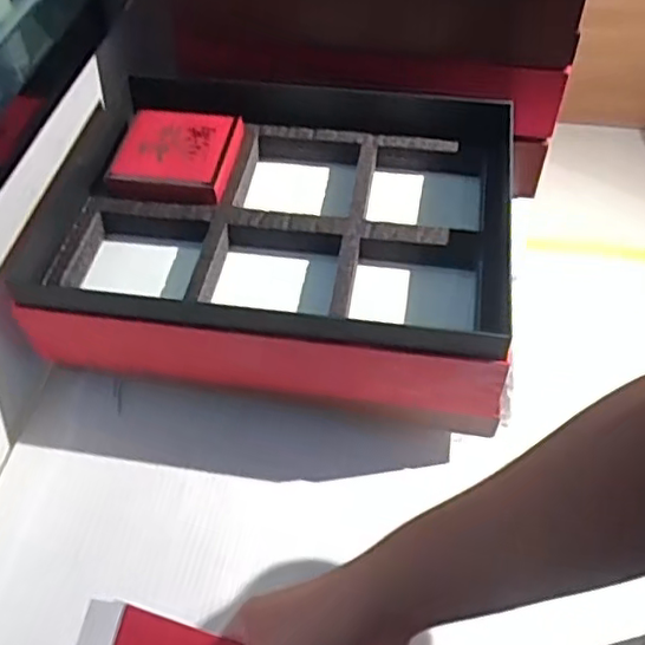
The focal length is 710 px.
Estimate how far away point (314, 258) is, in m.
0.55
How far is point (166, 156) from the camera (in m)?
0.61
